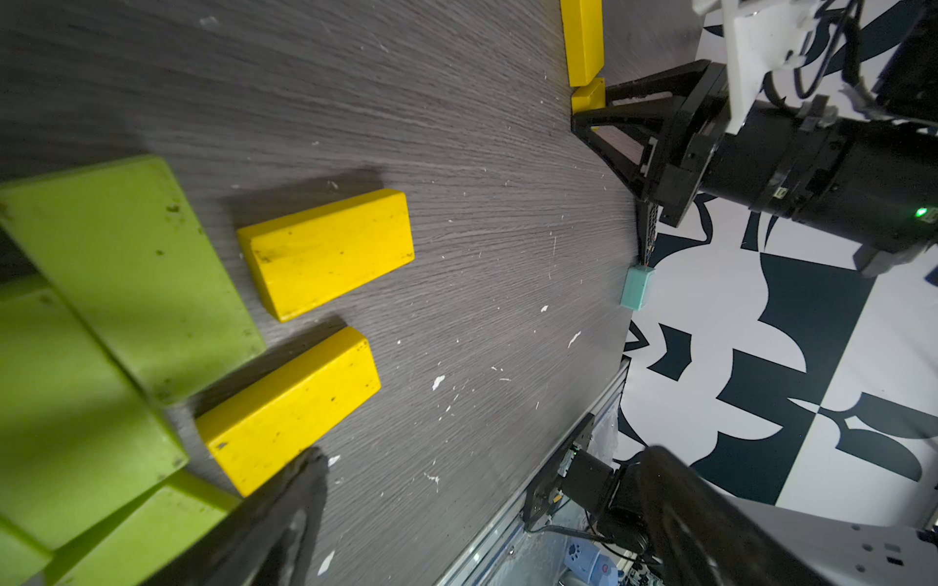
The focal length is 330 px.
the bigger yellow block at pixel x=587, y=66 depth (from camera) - 0.232 m
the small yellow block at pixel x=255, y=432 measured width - 0.032 m
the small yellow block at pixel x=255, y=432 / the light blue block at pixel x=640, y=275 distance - 0.517 m
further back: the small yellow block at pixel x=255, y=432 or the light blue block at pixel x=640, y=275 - the light blue block
